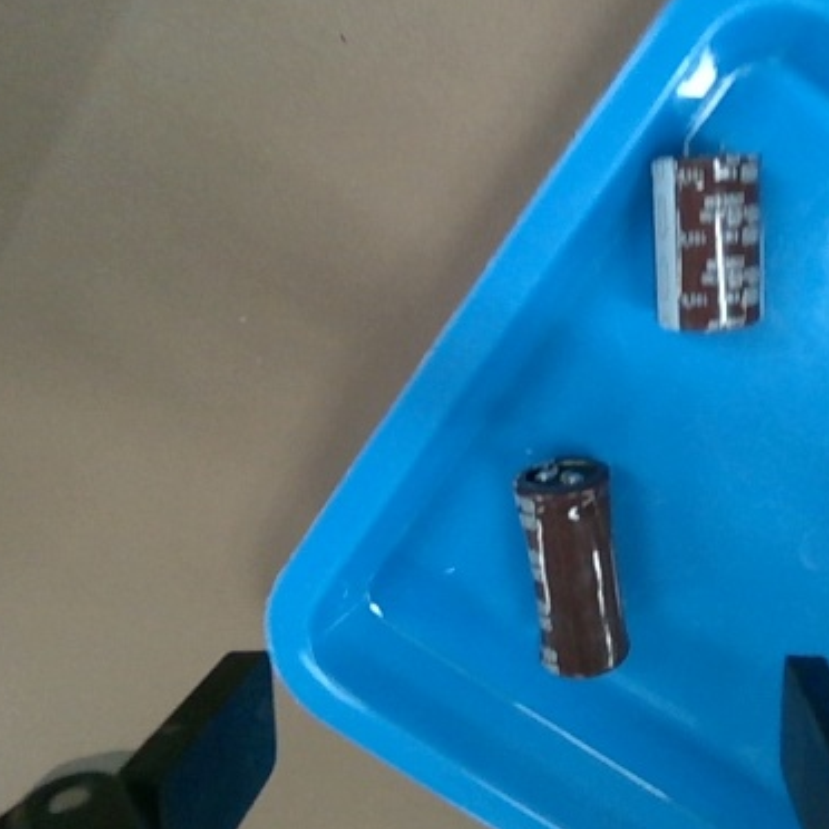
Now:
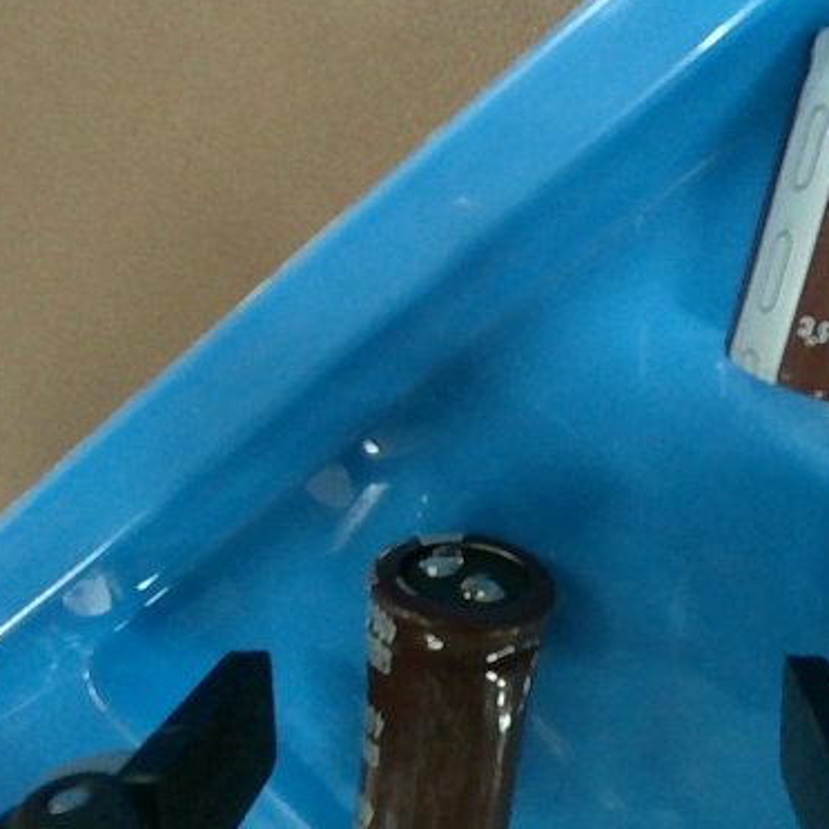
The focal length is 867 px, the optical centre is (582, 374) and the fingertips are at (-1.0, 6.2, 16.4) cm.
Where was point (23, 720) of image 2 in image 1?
[344, 626]
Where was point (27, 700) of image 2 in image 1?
[345, 615]
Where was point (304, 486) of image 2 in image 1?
[463, 460]
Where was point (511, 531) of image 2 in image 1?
[579, 450]
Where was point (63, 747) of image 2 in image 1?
[367, 638]
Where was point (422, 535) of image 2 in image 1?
[533, 464]
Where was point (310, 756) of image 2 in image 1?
[501, 613]
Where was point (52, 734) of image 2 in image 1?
[361, 632]
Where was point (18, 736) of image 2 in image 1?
[344, 633]
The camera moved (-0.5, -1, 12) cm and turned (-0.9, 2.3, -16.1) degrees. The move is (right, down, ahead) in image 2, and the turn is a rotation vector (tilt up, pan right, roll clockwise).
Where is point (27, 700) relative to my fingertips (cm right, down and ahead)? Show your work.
Match in image 1: (345, 615)
Lens distortion: small
Corrected for the turn = (345, 615) rotated by (0.9, -2.3, 16.1) degrees = (252, 523)
Parallax in x = 252 - 27 = 225 px
Pixels from centre = 252 - 582 = -330 px
Depth = (focal length * move right - pixels from centre * move ahead) / parallax = (867 * (-0.5) - (-330) * 12) / 225 = (-433.5 - (-3960)) / 225 = 3526.5 / 225 = 15.7 cm
Right of the camera: about -10.2 cm
Down from the camera: about 6.0 cm
From the fingertips = (right, down, depth) - fingertips = (-10.2, 6.0, 15.7) - (-1.0, 6.2, 16.4) = (-9.2, -0.2, -0.7) cm
Between the fingers? no
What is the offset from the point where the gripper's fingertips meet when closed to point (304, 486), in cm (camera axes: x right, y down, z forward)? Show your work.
Match in image 1: (463, 460)
Lens distortion: small
Corrected for the turn = (463, 460) rotated by (0.9, -2.3, 16.1) degrees = (410, 406)
Parallax in x = 410 - 304 = 106 px
Pixels from centre = 410 - 582 = -172 px
Depth = (focal length * move right - pixels from centre * move ahead) / parallax = (867 * (-0.5) - (-172) * 12) / 106 = (-433.5 - (-2064)) / 106 = 1630.5 / 106 = 15.4 cm
Right of the camera = (x - centre x) * depth / focal length = (304 - 582) * 15.4 / 867 = -4.9 cm
Down from the camera = (y - centre y) * depth / focal length = (486 - 374) * 15.4 / 867 = 2.0 cm
From the fingertips = (right, down, depth) - fingertips = (-4.9, 2.0, 15.4) - (-1.0, 6.2, 16.4) = (-3.9, -4.2, -1.0) cm
Between the fingers? no
